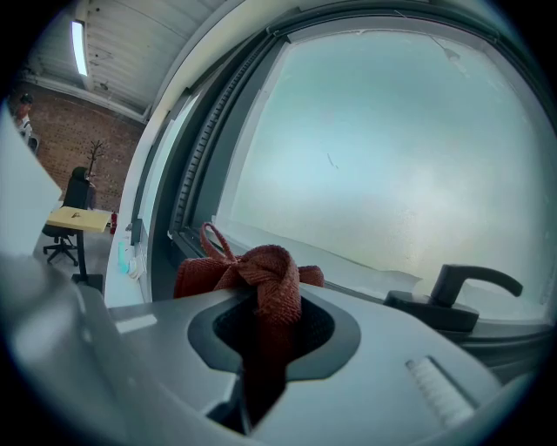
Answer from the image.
<question>Which sits closer to the camera, the spot at [293, 279] or the spot at [367, 296], in this frame?</question>
<answer>The spot at [293, 279].</answer>
<question>Which sits closer to the camera, the spot at [270, 168] or the cloth @ [262, 280], in this frame?</question>
<answer>The cloth @ [262, 280].</answer>
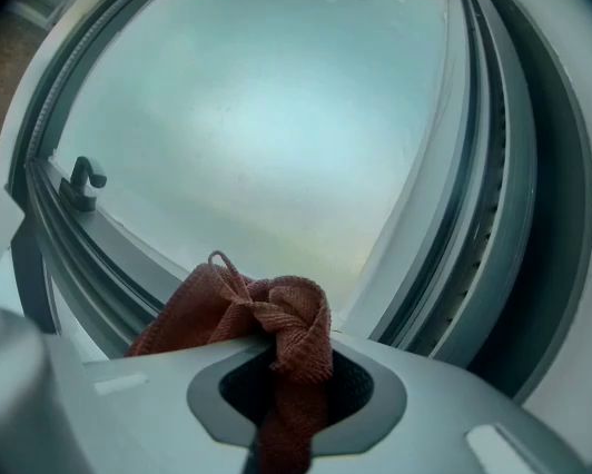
<question>Which sits closer to the camera, the spot at [342, 262] or the cloth @ [279, 338], in this frame?</question>
<answer>The cloth @ [279, 338].</answer>
